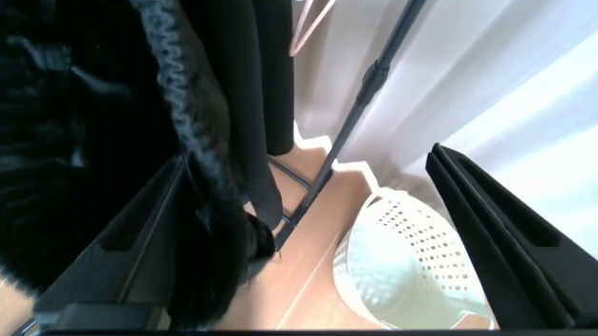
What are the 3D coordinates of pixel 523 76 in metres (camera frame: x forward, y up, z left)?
(0.623, 0.183, -0.448)

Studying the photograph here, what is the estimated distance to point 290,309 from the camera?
1.13 m

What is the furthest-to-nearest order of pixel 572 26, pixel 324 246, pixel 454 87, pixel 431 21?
pixel 324 246 → pixel 454 87 → pixel 431 21 → pixel 572 26

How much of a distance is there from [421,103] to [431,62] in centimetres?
18.4

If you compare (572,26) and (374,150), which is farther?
(374,150)

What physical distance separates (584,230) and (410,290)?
22.41 inches

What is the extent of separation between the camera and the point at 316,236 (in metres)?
1.25

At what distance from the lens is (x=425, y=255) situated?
116.3cm

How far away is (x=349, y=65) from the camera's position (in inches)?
35.46

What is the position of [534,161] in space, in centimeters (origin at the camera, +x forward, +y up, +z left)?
(76.1, 1.5, -57.5)

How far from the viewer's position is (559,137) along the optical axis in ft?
2.23

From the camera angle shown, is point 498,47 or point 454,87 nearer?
point 498,47

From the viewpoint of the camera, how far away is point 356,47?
2.746ft

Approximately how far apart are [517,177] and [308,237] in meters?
0.73

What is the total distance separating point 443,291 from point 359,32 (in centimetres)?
87.2

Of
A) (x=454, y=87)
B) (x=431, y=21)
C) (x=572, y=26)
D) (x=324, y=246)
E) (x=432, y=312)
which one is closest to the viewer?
(x=572, y=26)

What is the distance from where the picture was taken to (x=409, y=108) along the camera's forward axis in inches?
37.73

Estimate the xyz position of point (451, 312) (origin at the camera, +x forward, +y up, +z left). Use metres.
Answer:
(0.955, -0.443, -0.467)

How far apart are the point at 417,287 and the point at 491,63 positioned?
0.84 m

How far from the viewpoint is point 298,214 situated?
1241mm

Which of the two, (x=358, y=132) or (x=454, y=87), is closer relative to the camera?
(x=454, y=87)

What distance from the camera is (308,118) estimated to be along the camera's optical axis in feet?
3.93

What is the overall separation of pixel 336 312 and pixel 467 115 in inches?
32.19
